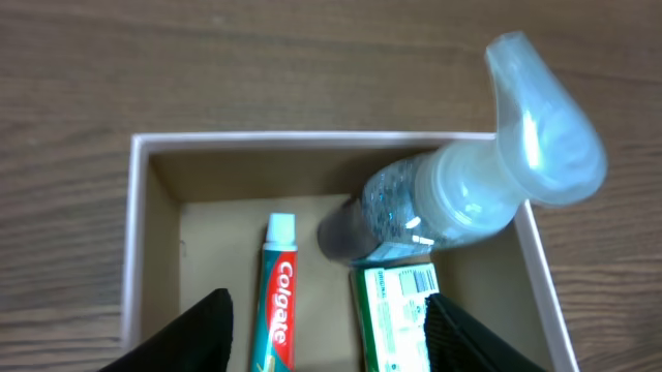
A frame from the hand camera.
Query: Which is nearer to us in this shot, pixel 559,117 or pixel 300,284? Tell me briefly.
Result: Pixel 559,117.
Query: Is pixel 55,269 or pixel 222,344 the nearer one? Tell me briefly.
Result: Pixel 222,344, by the look of it.
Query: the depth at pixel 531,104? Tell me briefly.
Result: Close to 10.1 centimetres.
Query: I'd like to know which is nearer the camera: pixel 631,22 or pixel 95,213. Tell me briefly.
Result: Pixel 95,213 is the nearer one.
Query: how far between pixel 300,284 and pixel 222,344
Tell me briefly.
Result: It's about 14.7 centimetres.
